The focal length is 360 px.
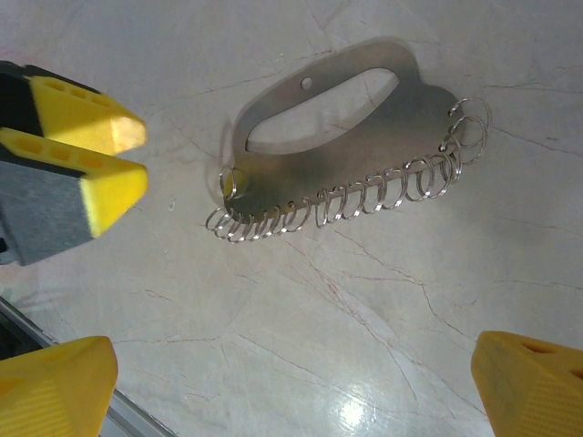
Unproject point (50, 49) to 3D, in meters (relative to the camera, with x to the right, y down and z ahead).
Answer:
(-0.269, -0.194, 0.403)

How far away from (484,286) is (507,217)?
33 mm

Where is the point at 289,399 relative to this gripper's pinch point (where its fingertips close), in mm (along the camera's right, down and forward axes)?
(0, 72, 120)

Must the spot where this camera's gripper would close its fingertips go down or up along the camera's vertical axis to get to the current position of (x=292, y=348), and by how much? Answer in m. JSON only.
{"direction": "down", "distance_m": 0.042}

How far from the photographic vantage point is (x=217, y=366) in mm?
243

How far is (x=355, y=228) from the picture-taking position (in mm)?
197

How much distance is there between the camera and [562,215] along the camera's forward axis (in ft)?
0.489

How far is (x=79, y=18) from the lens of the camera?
1.221ft

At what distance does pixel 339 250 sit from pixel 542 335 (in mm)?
99

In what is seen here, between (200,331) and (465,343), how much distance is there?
170mm

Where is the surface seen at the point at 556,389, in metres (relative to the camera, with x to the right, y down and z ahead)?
(0.050, 0.031, 0.066)

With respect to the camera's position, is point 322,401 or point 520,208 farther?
point 322,401

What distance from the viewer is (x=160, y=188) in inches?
11.25

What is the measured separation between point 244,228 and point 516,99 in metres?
0.165

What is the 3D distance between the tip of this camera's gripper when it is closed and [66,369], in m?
0.052

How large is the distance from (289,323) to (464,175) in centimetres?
12.7

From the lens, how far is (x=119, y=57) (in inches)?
12.94

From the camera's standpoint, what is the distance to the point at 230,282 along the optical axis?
0.241 meters

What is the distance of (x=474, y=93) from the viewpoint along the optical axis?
0.170 meters

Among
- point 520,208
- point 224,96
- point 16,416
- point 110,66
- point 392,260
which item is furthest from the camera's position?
point 110,66

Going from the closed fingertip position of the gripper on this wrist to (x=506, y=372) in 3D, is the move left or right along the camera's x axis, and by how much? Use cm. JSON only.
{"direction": "right", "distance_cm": 4.8}

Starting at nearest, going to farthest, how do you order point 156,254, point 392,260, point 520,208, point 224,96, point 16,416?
point 16,416
point 520,208
point 392,260
point 224,96
point 156,254

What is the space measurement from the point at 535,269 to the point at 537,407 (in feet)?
0.332

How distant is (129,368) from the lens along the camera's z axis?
293 millimetres

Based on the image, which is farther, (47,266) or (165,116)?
(47,266)

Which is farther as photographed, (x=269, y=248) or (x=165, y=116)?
(x=165, y=116)

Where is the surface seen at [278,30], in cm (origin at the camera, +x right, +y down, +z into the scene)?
(-0.6, -12.4, 23.4)
